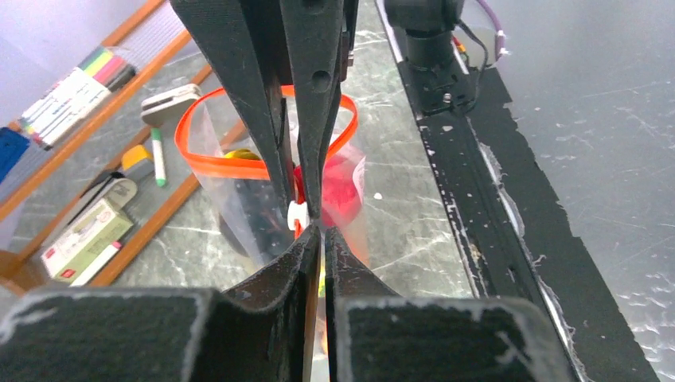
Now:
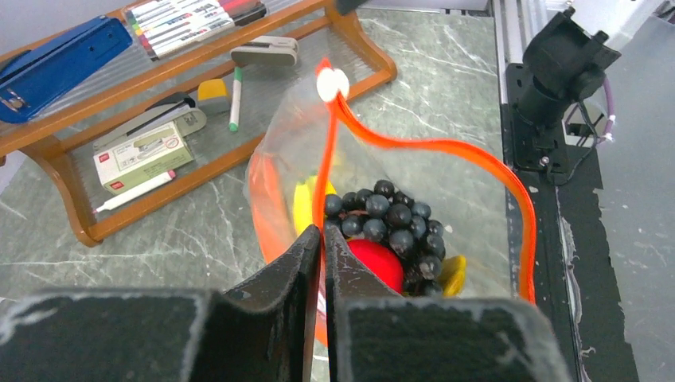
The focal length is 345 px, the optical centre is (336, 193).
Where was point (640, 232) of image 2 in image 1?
[559, 127]
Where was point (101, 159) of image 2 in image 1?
[48, 255]
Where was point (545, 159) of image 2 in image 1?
[447, 95]
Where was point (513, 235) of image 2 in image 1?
[440, 178]
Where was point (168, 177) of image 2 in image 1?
[114, 249]
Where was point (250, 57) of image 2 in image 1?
[160, 115]
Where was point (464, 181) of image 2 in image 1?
[381, 147]
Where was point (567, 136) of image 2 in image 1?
[466, 66]
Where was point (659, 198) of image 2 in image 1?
[567, 88]
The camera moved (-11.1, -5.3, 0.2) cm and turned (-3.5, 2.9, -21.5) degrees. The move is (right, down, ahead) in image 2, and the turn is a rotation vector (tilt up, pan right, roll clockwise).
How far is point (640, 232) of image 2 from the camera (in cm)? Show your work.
Match in image 1: (559, 127)
Lens distortion: small
Without the rotation = (559, 127) rotated by (3.5, -2.9, 21.5) degrees = (549, 189)
Parallax in x = 549 - 640 = -91 px
Pixels from centre = 549 - 336 = 213 px
Depth = (focal length · move right - pixels from centre · move ahead) / parallax = (345 · (-11.1) - 213 · 0.2) / (-91) = (-3829.5 - 42.6) / (-91) = -3872.1 / (-91) = 42.6 cm
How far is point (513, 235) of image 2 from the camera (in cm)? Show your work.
Match in image 1: (440, 178)
Lens distortion: small
Without the rotation = (440, 178) rotated by (3.5, -2.9, 21.5) degrees = (424, 193)
Parallax in x = 424 - 513 = -89 px
Pixels from centre = 424 - 336 = 88 px
Depth = (focal length · move right - pixels from centre · move ahead) / parallax = (345 · (-11.1) - 88 · 0.2) / (-89) = (-3829.5 - 17.6) / (-89) = -3847.1 / (-89) = 43.2 cm
